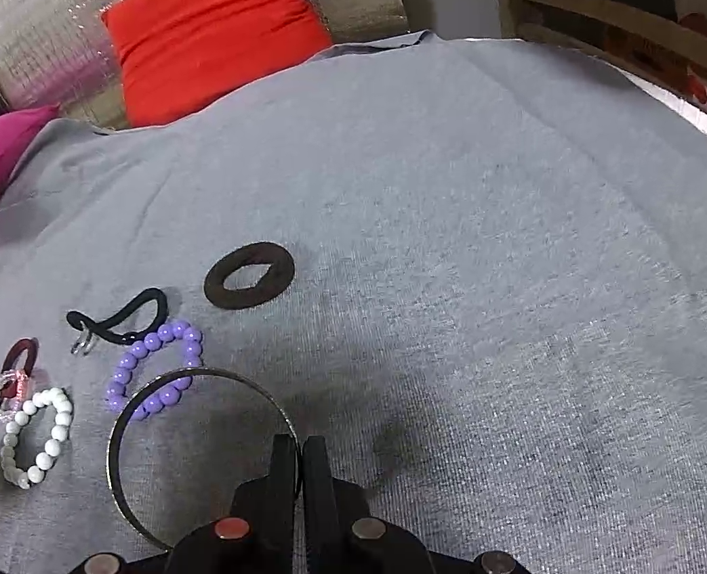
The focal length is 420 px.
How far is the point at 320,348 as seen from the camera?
0.590 feet

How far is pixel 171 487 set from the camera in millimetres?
145

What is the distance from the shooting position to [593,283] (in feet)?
0.547

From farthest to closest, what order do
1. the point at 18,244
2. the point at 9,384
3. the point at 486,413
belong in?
the point at 18,244 → the point at 9,384 → the point at 486,413

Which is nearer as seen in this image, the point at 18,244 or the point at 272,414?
the point at 272,414

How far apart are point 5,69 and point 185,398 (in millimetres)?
1080

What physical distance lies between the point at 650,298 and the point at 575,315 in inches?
1.62

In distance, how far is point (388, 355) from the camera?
17.0 centimetres

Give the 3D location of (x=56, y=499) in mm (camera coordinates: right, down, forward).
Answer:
(-147, 104, 150)

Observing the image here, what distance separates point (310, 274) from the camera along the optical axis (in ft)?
0.704

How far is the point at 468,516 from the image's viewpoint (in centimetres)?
11.7

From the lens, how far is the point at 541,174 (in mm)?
227

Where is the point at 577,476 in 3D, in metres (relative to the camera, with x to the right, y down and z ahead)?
(0.078, 0.060, 0.115)

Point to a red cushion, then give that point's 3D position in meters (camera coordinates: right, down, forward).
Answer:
(218,24), at (-0.221, -0.489, 0.624)

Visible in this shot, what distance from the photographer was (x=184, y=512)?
0.449 feet

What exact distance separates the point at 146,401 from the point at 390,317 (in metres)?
0.122

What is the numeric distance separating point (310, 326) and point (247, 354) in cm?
3.2

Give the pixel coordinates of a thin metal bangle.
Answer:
[123, 423]

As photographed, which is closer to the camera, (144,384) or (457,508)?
(457,508)
